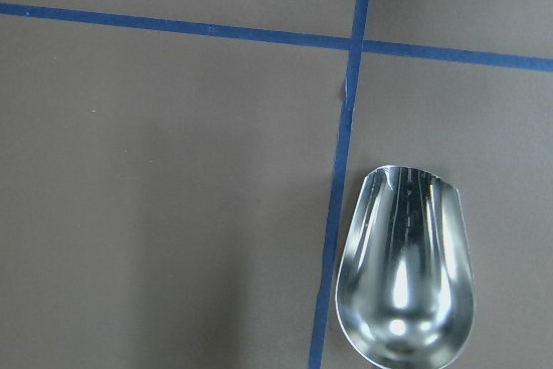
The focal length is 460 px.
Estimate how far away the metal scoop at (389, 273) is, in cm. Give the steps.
Real span ≈ 10.0 cm
Edge pixels: (337, 273), (473, 273)
Span in the image = 473 − 337 = 136 px
Distance = focal length × real span / span in the image = 460 × 10.0 / 136 = 33.8 cm
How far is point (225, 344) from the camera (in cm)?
38.2
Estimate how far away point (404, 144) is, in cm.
37.4
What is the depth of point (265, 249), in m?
0.382
